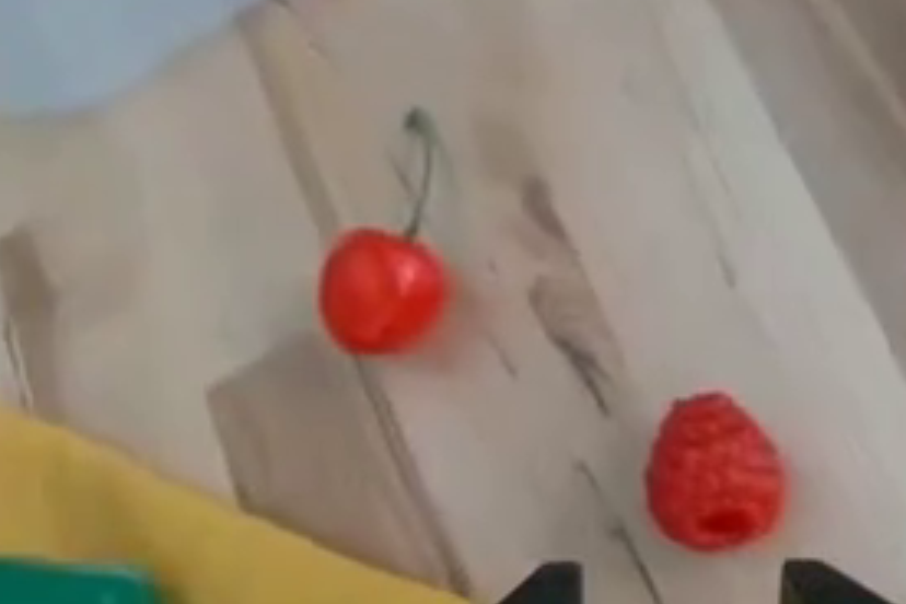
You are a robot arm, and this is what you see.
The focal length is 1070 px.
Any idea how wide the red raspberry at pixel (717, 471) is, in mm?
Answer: 22mm
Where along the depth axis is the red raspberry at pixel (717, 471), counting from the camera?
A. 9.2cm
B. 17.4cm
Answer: B
